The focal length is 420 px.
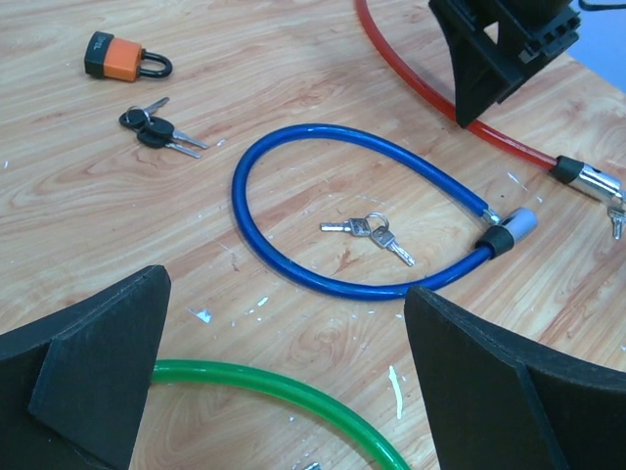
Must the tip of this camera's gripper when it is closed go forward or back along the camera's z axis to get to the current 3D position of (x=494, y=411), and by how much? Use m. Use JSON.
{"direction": "back", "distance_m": 0.062}

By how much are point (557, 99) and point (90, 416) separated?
60.2 centimetres

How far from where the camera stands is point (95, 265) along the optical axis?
0.904 feet

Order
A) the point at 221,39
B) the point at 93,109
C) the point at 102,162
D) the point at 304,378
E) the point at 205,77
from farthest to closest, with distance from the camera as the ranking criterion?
the point at 221,39, the point at 205,77, the point at 93,109, the point at 102,162, the point at 304,378

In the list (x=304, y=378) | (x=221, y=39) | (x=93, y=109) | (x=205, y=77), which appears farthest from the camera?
(x=221, y=39)

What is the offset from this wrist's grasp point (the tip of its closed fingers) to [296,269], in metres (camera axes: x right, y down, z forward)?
(-0.001, 0.005, 0.154)

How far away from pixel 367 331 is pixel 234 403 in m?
0.104

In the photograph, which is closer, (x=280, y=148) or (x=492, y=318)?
(x=492, y=318)

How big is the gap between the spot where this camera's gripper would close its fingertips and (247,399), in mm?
136

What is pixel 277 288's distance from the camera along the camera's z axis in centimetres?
30.1

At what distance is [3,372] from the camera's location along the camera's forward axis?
0.064 metres

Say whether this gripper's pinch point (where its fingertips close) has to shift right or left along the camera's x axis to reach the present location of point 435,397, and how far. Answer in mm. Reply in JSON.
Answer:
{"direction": "right", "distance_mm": 46}

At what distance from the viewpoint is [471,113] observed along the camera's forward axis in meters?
0.408

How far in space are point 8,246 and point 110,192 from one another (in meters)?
0.077

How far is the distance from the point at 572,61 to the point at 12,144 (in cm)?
68.0

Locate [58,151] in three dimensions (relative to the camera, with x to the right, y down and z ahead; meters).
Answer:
(-0.201, -0.066, 0.318)

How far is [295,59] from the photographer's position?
1.499 feet

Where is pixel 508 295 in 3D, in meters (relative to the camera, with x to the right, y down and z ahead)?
(0.156, 0.049, 0.350)

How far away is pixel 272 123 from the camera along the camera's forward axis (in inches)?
15.45

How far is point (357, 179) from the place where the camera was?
38.0cm

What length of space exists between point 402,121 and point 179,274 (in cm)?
27.9

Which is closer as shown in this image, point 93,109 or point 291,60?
point 93,109

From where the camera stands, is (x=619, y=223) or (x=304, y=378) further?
(x=619, y=223)

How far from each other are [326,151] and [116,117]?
7.30 inches

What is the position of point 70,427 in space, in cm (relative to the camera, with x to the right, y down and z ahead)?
(-5.0, 4.0, 8.3)

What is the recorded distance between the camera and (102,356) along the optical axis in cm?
9.7

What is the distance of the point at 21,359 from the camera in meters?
0.069
